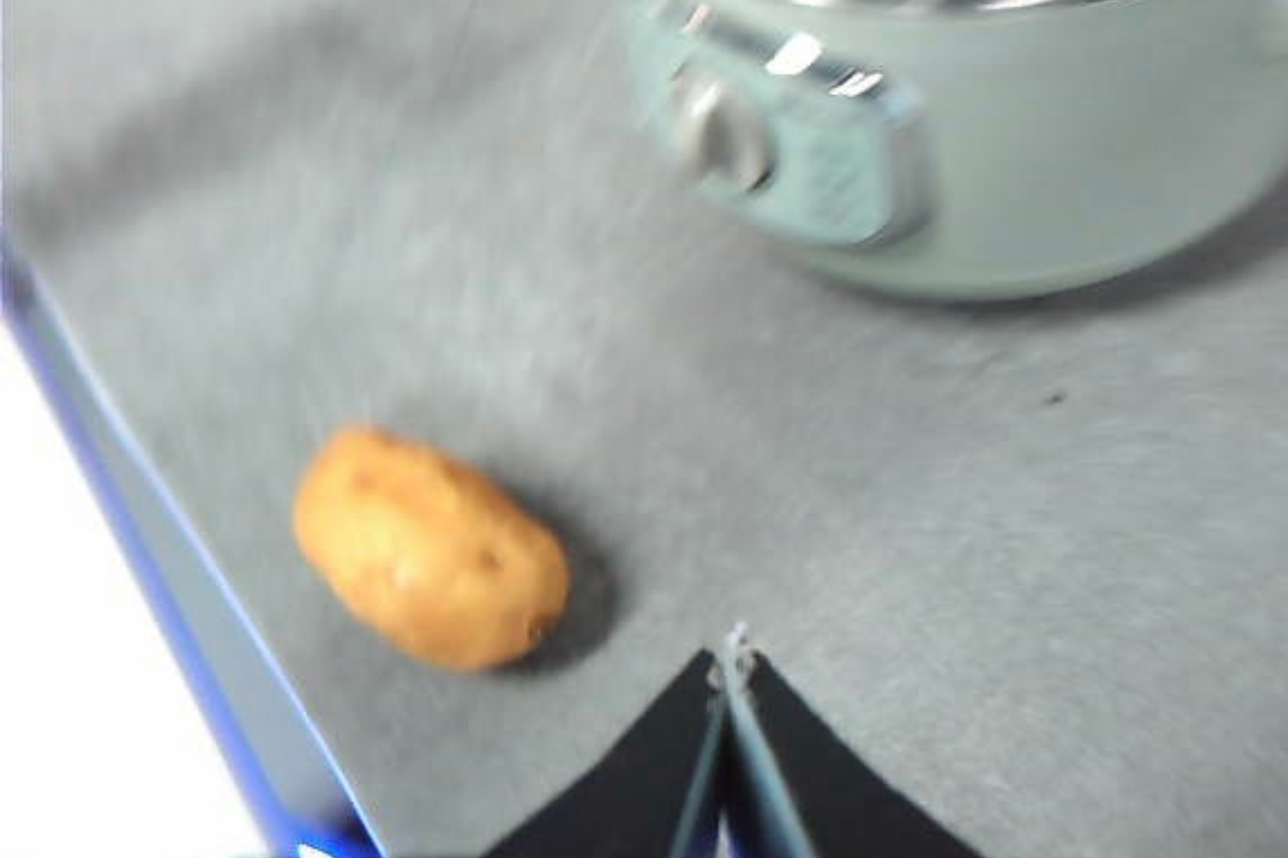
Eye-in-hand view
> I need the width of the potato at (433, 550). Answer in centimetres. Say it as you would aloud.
six centimetres
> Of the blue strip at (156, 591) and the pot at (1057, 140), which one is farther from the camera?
the blue strip
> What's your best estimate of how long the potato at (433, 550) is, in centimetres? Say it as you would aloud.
ten centimetres
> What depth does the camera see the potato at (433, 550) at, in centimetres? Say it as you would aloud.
thirty centimetres
